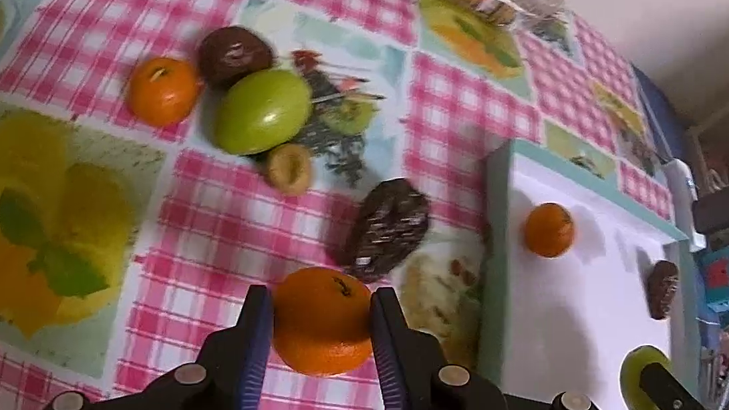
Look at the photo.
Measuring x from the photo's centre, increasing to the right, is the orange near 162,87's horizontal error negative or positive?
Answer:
negative
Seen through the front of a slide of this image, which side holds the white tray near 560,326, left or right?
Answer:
right
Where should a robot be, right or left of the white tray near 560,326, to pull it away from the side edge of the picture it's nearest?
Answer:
left
